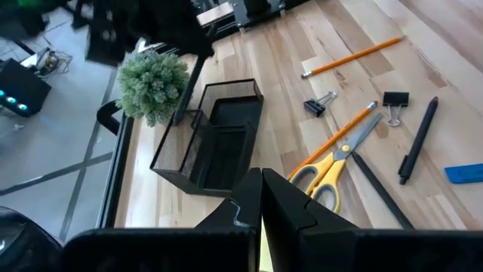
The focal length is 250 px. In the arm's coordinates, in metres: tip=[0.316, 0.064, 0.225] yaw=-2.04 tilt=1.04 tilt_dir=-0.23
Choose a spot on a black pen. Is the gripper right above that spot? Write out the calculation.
Black pen: at (410, 159)
Going straight down, the gripper lands at: (328, 266)
Error right in the picture ≈ 0.126 m
Error up in the picture ≈ 0.117 m
Picture right, in the arm's axes = (cos(yaw), sin(yaw)) = (cos(-2.04), sin(-2.04)) = (-0.452, -0.892)
Picture up, in the arm's axes = (-sin(yaw), cos(yaw)) = (0.892, -0.452)
Move = error right × picture right + error up × picture up = 0.126 × (-0.452, -0.892) + 0.117 × (0.892, -0.452) = (0.047, -0.165) m
New position = tip + move = (0.316, 0.064) + (0.047, -0.165) = (0.363, -0.101) m
Length of the move = √(0.047² + (-0.165)²) = 0.172 m
Lined up (within 0.02 m)? 0.172 ≥ 0.02, so no
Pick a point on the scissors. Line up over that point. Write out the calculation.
Scissors: at (324, 170)
Going straight down, the gripper lands at: (328, 266)
Error right in the picture ≈ 0.019 m
Error up in the picture ≈ 0.121 m
Picture right, in the arm's axes = (cos(yaw), sin(yaw)) = (cos(-2.04), sin(-2.04)) = (-0.452, -0.892)
Picture up, in the arm's axes = (-sin(yaw), cos(yaw)) = (0.892, -0.452)
Move = error right × picture right + error up × picture up = 0.019 × (-0.452, -0.892) + 0.121 × (0.892, -0.452) = (0.099, -0.072) m
New position = tip + move = (0.316, 0.064) + (0.099, -0.072) = (0.415, -0.008) m
Length of the move = √(0.099² + (-0.072)²) = 0.122 m
Lined up before moving (within 0.02 m)? 0.122 ≥ 0.02, so no
